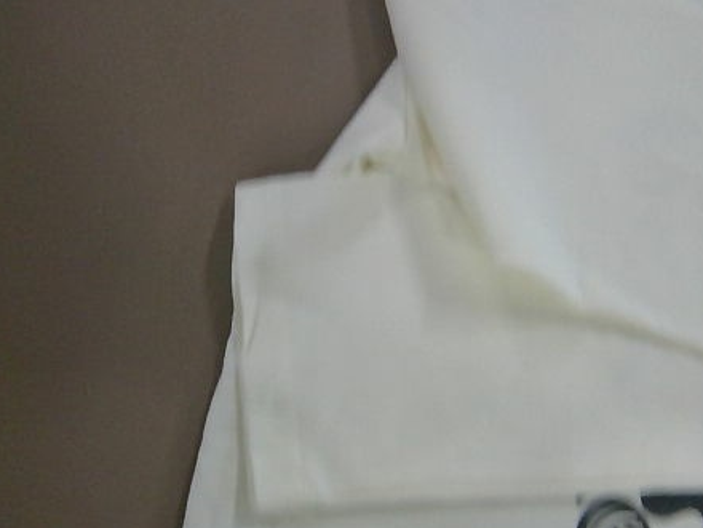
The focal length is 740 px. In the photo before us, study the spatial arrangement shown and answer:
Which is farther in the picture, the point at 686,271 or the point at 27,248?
the point at 686,271

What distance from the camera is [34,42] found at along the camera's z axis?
0.926 ft

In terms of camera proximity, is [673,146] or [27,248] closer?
[27,248]

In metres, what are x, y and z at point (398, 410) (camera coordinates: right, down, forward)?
(0.017, 0.053, 0.270)

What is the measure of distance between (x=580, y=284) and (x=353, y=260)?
8.9 cm

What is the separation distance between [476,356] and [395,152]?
0.085m

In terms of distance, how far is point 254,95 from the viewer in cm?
29.3

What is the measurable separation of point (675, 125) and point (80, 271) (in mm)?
249

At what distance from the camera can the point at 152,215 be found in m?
0.281

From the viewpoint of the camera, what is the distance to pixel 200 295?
0.919ft

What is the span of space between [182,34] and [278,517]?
0.186m

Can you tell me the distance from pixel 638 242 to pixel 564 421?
79mm

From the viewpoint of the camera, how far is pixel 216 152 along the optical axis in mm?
287

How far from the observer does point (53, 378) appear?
26.9cm

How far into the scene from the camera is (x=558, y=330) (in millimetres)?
285

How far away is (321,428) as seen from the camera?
0.876 ft

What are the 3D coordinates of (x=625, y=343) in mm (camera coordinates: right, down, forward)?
(106, 30, 288)

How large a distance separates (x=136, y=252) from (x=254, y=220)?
0.150 ft

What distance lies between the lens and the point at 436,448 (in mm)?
269

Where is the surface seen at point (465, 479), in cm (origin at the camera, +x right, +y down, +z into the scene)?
(4.1, 7.8, 26.9)

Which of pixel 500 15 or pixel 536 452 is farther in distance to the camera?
pixel 500 15
